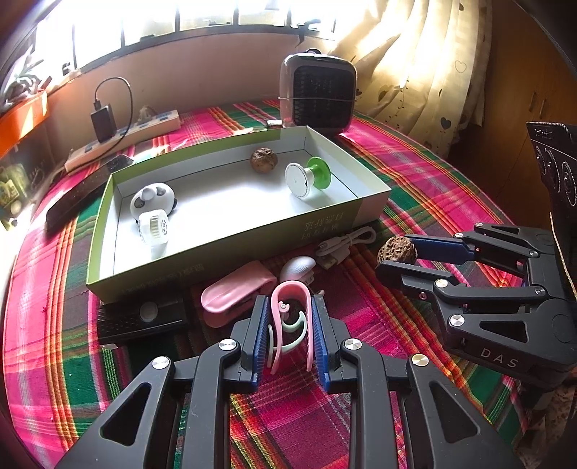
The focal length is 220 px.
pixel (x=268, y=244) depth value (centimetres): 15
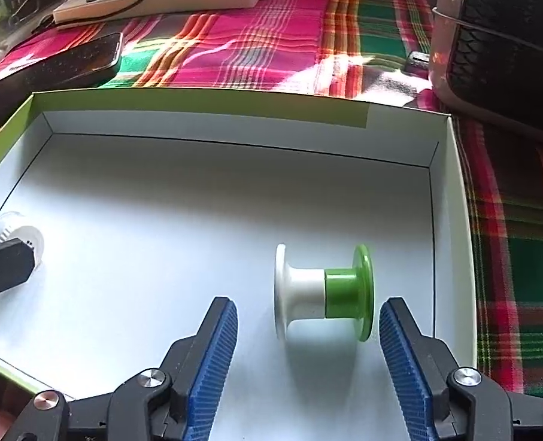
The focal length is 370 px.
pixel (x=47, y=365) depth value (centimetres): 13
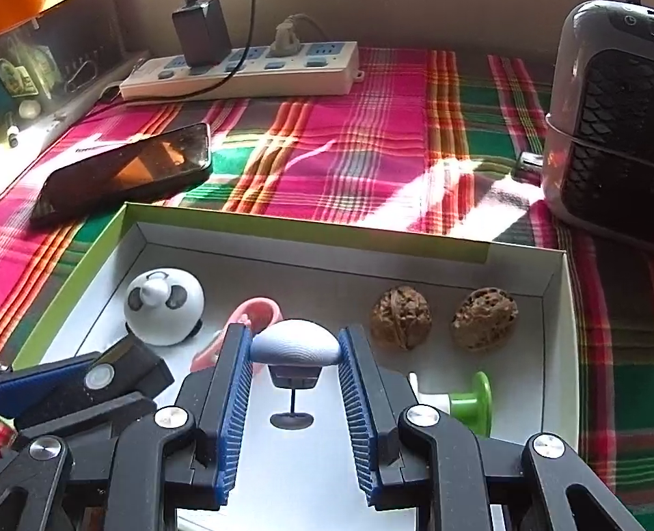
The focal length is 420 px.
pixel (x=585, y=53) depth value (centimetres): 15
